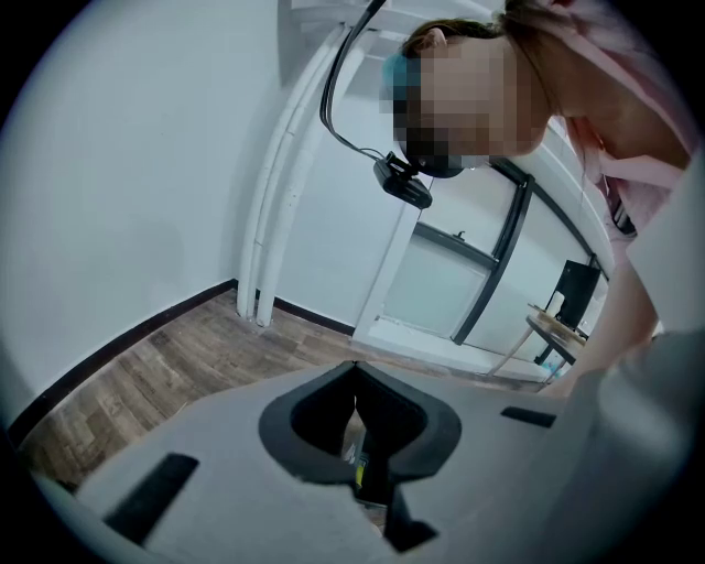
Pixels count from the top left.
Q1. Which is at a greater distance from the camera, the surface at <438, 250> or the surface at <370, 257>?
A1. the surface at <438, 250>

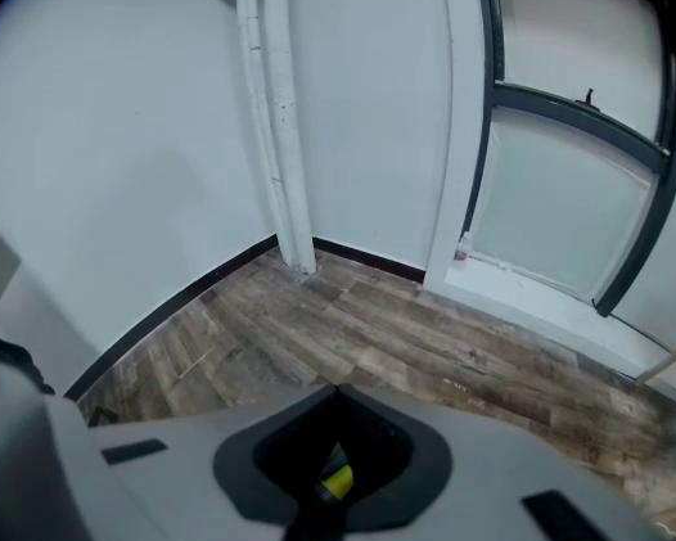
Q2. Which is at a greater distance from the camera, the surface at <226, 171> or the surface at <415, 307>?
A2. the surface at <226, 171>

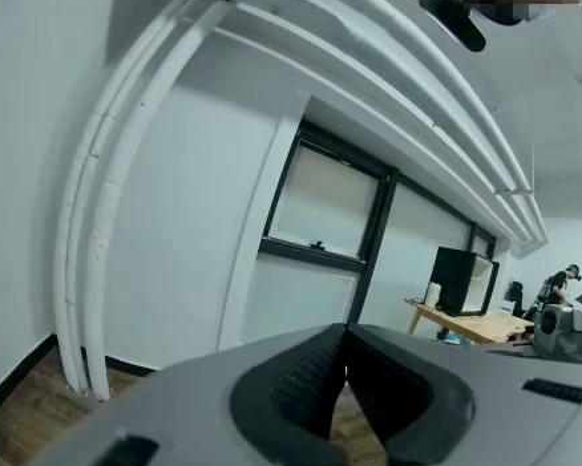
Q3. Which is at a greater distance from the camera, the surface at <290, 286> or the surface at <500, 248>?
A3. the surface at <500, 248>

